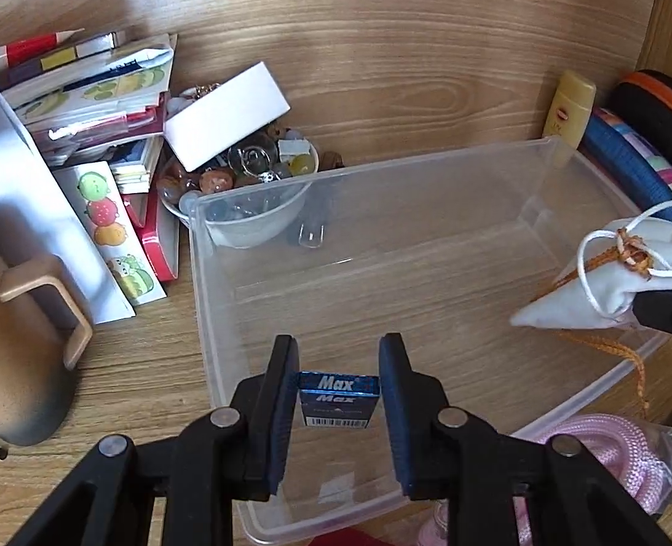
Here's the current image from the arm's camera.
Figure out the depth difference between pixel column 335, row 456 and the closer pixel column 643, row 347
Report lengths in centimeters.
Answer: 4.9 cm
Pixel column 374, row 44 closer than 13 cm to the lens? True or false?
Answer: false
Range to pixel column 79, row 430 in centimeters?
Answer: 17.1 cm
